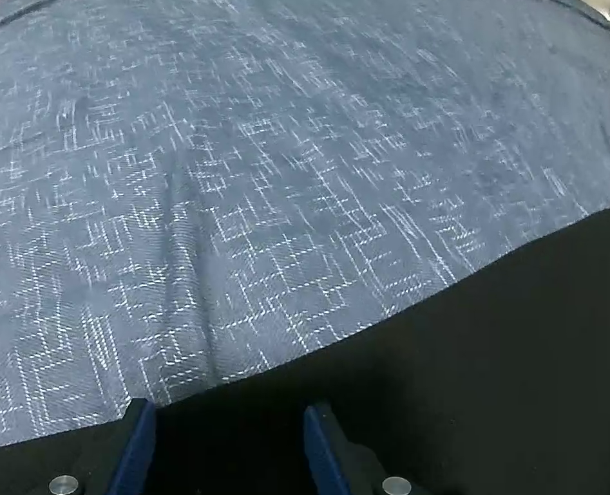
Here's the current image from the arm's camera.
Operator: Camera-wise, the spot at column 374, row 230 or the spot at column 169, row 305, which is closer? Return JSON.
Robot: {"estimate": "spot at column 169, row 305"}
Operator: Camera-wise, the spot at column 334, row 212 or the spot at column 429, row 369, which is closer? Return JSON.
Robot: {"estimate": "spot at column 429, row 369"}
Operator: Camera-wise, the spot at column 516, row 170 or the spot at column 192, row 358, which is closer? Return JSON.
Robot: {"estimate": "spot at column 192, row 358"}
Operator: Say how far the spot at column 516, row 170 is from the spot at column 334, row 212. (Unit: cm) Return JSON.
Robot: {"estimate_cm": 12.7}
